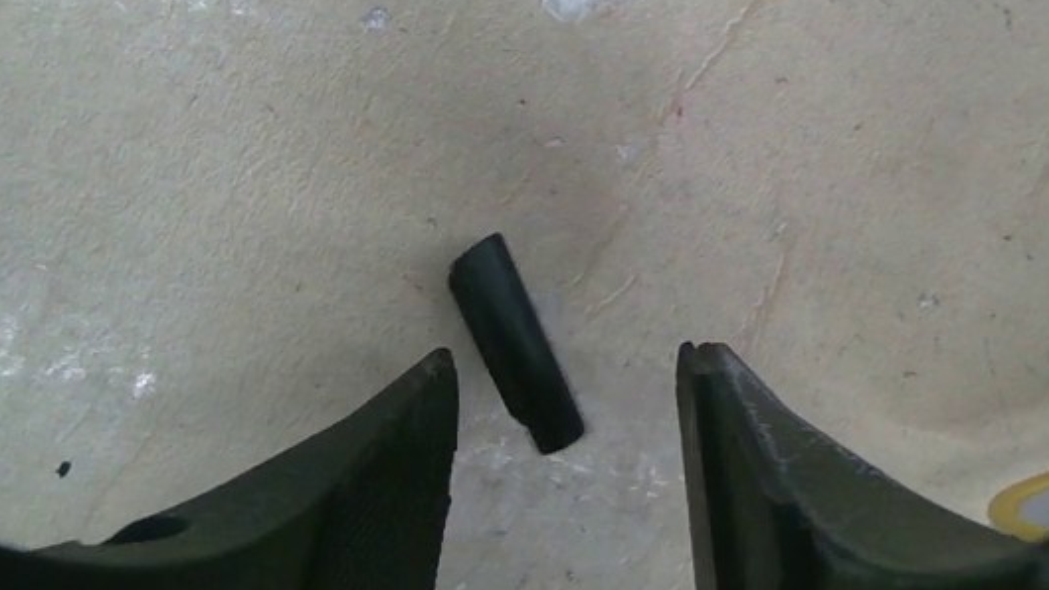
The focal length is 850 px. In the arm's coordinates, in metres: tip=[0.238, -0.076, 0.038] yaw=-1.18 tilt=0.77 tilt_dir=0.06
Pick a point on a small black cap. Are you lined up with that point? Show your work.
Small black cap: at (483, 280)
Spot straight below the gripper: (549, 321)
Offset right in the picture: about -0.014 m
Offset up in the picture: about 0.010 m
Picture right, in the arm's axes = (cos(yaw), sin(yaw)) = (cos(-1.18), sin(-1.18)) = (0.381, -0.925)
Picture up, in the arm's axes = (-sin(yaw), cos(yaw)) = (0.925, 0.381)
Move = offset right * picture right + offset up * picture up = -0.014 * (0.381, -0.925) + 0.010 * (0.925, 0.381) = (0.004, 0.017) m
Goal = tip + move = (0.238, -0.076) + (0.004, 0.017) = (0.242, -0.059) m
Length of the move = sqrt(0.004^2 + 0.017^2) = 0.017 m
Lined up (within 0.02 m)? 0.017 < 0.02, so yes
